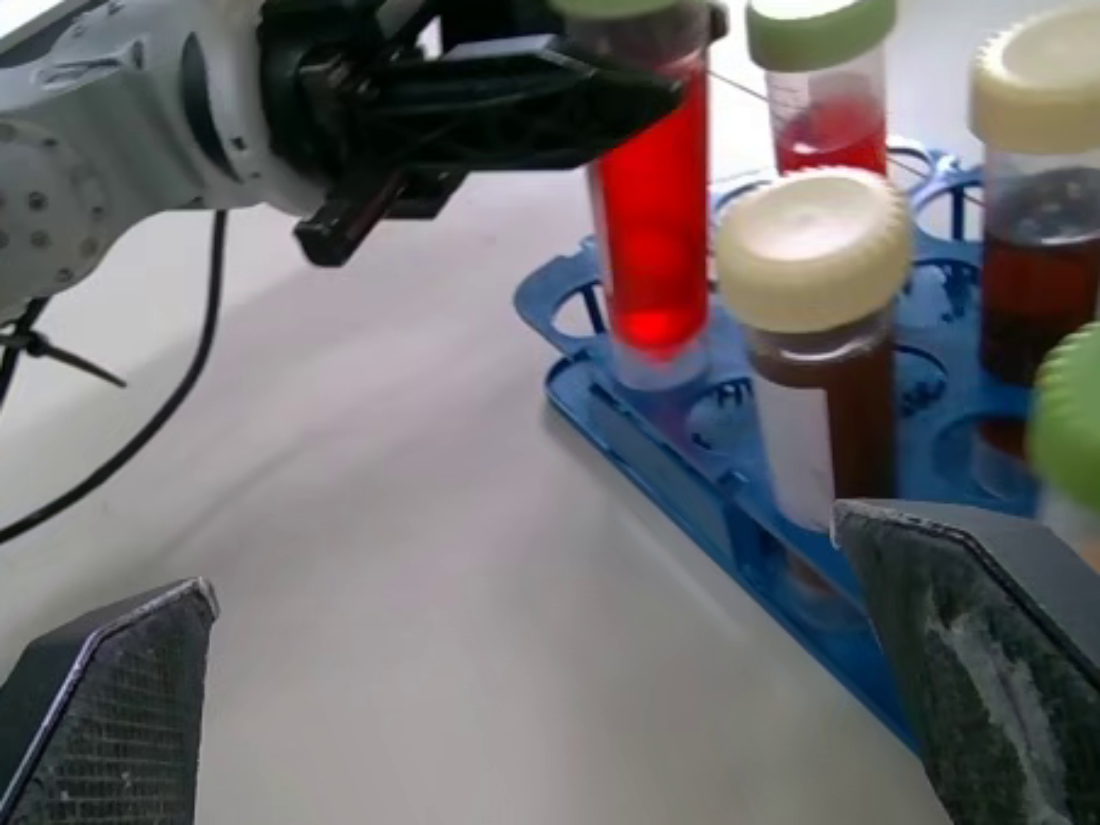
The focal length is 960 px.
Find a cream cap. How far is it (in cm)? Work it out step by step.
Pixel: (811, 251)
Edge pixels: (716, 250), (911, 250)
Size in the image = 911 - 716 = 195 px
Physical size: about 3.3 cm
Distance = focal length * physical size / size in the image = 960 * 3.3 / 195 = 16.2 cm
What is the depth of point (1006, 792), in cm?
7.2
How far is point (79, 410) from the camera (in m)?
0.42
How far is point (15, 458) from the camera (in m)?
0.41
